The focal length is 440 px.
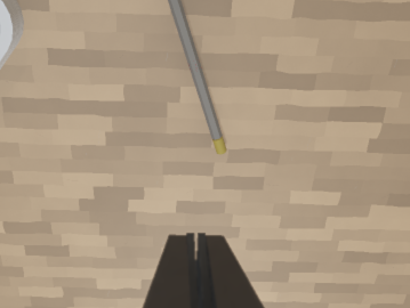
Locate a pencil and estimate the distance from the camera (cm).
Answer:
(193,62), 32.3 cm

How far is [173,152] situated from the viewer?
1.183ft

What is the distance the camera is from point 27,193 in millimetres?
368

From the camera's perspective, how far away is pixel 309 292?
434 millimetres

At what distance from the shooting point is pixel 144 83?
0.335m

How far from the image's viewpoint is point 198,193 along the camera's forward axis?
1.241 feet

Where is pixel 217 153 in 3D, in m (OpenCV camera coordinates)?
(0.010, 0.000, 0.356)

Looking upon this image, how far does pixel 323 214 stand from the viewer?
0.395 metres

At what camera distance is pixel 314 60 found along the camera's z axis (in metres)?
0.336

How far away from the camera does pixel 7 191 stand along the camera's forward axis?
0.366m
